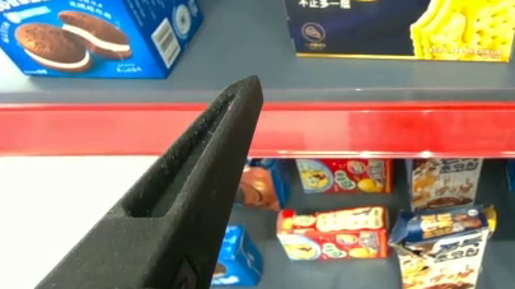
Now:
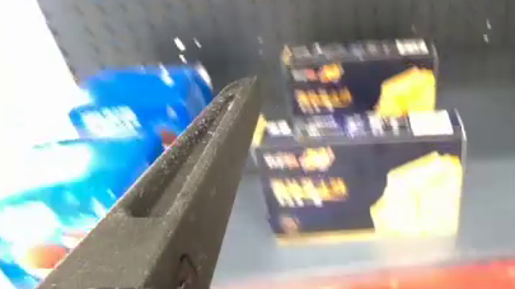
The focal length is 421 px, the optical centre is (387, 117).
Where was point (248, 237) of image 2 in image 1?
[267, 51]
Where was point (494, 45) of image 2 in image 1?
out of view
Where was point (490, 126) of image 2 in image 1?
out of view
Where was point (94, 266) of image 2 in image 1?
on the gripper
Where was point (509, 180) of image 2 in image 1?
out of view
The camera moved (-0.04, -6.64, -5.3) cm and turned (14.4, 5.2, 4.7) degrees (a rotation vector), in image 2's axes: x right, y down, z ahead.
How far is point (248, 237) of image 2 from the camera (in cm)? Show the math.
Same point in image 1: (267, 51)
Lens distortion: small
Without the rotation = (267, 51) rotated by (-14.4, -5.2, -4.7) degrees = (224, 169)
Shift in y = 169 − 237 = -68 px
Pixels from centre = 169 − 117 = 52 px
Depth = (focal length × move down − pixels from centre × move ahead) ÷ shift = (421 × (-6.64) − 52 × (-5.3)) ÷ (-68) = (-2795.44 − (-275.6)) ÷ (-68) = -2519.84 ÷ (-68) = 37.1 cm
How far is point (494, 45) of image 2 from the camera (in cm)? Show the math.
Same point in image 1: out of view, so can't triangulate
Estimated depth ≈ 56.6 cm
